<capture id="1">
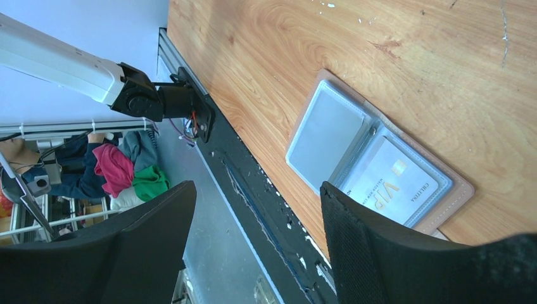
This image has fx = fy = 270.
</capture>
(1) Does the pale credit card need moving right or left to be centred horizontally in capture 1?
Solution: left
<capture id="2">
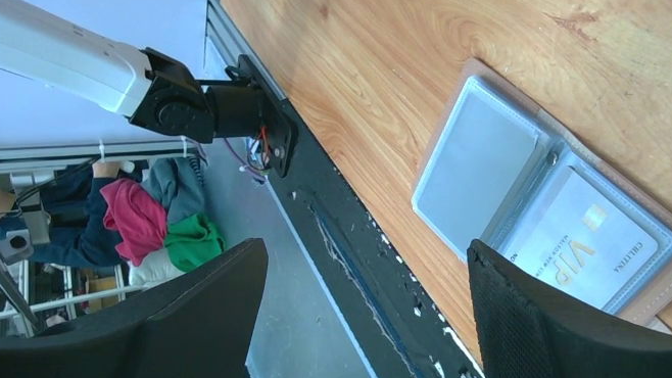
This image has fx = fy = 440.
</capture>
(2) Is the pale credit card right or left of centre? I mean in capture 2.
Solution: right
